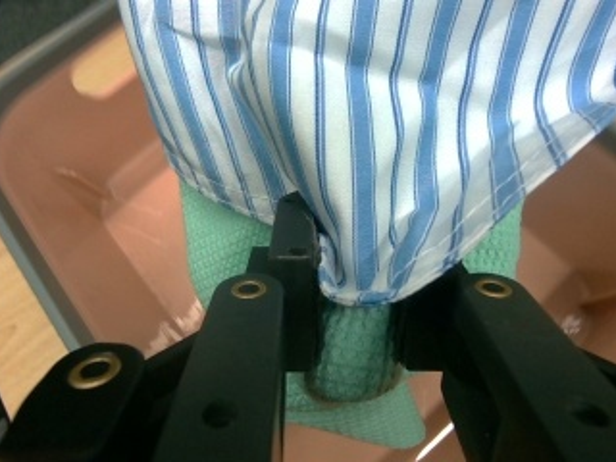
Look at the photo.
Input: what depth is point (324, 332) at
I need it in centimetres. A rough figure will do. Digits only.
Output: 9
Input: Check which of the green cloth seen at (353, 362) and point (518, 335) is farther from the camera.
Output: green cloth seen at (353, 362)
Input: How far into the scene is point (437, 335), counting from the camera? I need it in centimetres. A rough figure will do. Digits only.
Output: 9
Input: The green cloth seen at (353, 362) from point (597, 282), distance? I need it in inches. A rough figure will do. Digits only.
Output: 7
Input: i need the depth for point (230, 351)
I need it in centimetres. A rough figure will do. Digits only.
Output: 6
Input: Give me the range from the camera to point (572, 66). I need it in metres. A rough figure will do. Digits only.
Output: 0.08
